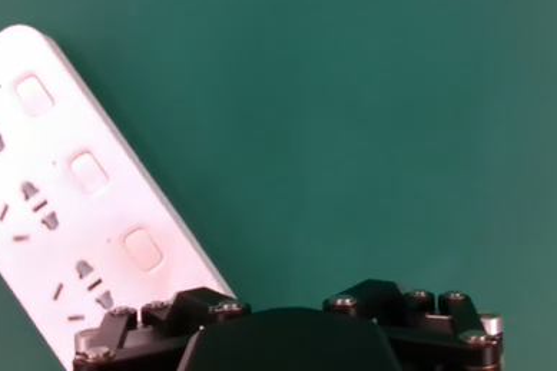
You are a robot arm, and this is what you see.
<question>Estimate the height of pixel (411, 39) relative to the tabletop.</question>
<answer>0.0 centimetres.</answer>
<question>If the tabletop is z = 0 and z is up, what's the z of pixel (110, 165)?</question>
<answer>2.4 centimetres.</answer>
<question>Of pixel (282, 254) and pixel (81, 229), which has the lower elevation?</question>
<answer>Pixel (282, 254).</answer>
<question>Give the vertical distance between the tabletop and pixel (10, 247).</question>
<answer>2.4 centimetres.</answer>
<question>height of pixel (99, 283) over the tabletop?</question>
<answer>2.5 centimetres.</answer>
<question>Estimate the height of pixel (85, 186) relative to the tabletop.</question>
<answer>2.4 centimetres.</answer>
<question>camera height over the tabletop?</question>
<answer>32.0 centimetres.</answer>
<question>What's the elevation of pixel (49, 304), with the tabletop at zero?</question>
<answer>2.5 centimetres.</answer>
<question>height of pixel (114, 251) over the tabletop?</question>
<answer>2.5 centimetres.</answer>
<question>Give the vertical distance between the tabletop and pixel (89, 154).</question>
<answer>2.3 centimetres.</answer>
